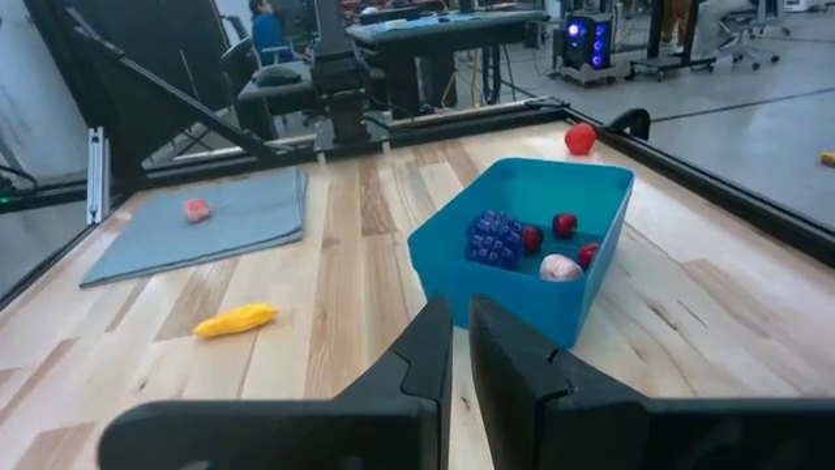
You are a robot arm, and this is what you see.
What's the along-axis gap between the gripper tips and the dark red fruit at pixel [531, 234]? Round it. 26 cm
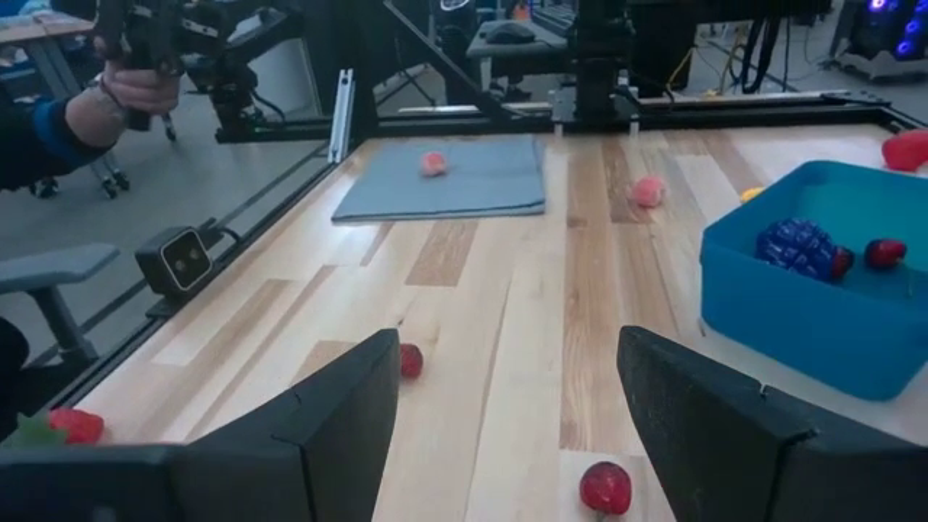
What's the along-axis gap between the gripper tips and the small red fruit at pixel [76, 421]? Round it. 12 cm
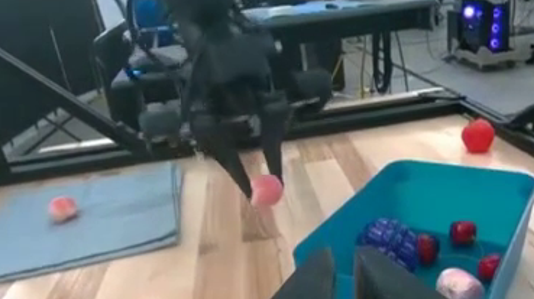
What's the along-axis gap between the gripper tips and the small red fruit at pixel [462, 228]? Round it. 27 cm
